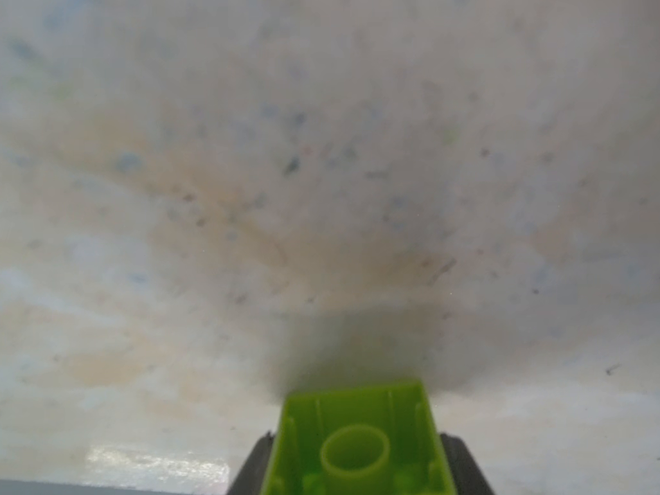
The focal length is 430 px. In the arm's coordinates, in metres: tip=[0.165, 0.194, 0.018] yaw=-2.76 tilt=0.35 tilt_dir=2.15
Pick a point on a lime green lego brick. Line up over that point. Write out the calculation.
Lime green lego brick: pixel (382, 479)
Spot straight below the gripper: (363, 403)
Offset right in the image ≈ 0.002 m
Offset up in the image ≈ 0.019 m (as if seen from straight overhead; perspective puts the point's pixel below the landing spot)
Image right, in the arm's axes = (cos(yaw), sin(yaw)) = (cos(-2.76), sin(-2.76)) = (-0.928, -0.372)
Image up, in the arm's axes = (-sin(yaw), cos(yaw)) = (0.372, -0.928)
Move = offset right × image right + offset up × image up = 0.002 × (-0.928, -0.372) + 0.019 × (0.372, -0.928) = (0.005, -0.018) m
Goal = tip + move = (0.165, 0.194) + (0.005, -0.018) = (0.170, 0.176) m
Distance to move = √(0.005² + (-0.018)²) = 0.019 m
Lined up before moving (within 0.02 m)? 0.019 < 0.02, so yes
